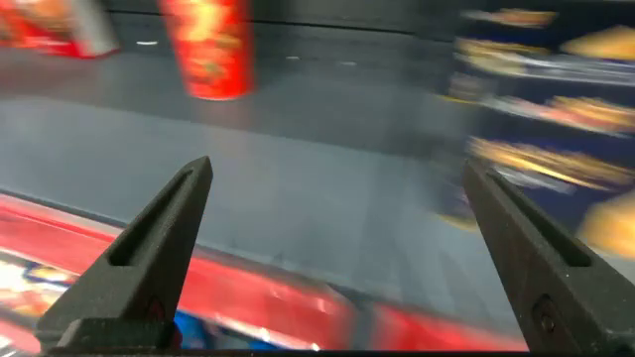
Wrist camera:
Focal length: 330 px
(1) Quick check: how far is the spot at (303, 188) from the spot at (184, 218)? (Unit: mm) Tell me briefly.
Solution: A string stretched from the spot at (303, 188) to the spot at (184, 218) would measure 169mm.
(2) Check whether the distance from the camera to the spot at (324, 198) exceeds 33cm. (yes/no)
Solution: No.
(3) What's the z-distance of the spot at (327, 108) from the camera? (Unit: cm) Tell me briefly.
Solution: The distance between the lens and the spot at (327, 108) is 36.2cm.
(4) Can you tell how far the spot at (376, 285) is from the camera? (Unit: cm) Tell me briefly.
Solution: Looking through the camera, the spot at (376, 285) is about 20.6cm away.
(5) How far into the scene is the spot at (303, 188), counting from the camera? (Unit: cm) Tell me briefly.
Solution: Along the camera's viewing axis, the spot at (303, 188) is 26.3cm out.
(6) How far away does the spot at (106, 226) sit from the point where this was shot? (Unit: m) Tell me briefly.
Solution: The camera is separated from the spot at (106, 226) by 0.247m.
